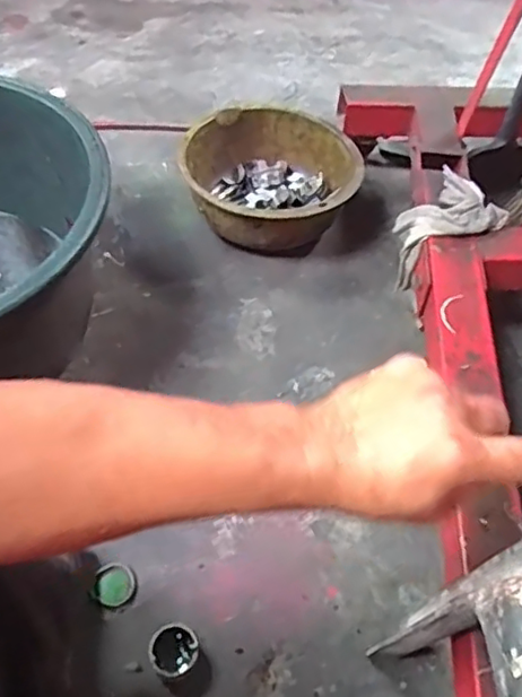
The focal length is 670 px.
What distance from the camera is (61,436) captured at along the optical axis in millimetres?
315

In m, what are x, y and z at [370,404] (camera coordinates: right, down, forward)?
(0.059, 0.030, 0.364)

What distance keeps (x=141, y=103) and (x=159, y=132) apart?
0.105 metres

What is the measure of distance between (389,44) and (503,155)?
682 mm

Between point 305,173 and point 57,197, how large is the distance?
0.455 m

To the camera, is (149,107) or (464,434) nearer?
(464,434)

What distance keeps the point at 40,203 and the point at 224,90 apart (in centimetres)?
59.5

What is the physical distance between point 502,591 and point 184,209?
39.17 inches

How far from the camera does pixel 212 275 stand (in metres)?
1.160

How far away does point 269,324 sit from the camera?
1103mm

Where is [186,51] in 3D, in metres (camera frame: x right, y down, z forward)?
(-0.182, -0.733, 1.618)

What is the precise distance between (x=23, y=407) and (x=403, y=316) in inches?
30.86

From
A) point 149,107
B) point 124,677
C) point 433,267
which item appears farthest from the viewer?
point 149,107

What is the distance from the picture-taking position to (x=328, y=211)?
43.18 inches

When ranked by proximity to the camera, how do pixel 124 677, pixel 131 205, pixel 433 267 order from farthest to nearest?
pixel 131 205, pixel 433 267, pixel 124 677

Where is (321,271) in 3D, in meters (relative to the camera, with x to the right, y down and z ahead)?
(0.105, -0.135, 1.152)

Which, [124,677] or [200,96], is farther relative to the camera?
[200,96]

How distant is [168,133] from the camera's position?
1.434 metres

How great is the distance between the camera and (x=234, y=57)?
5.368ft

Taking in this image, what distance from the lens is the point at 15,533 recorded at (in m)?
0.312

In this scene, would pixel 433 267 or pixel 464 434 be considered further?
pixel 433 267

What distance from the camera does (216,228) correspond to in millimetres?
1170

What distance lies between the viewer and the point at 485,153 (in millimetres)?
1211
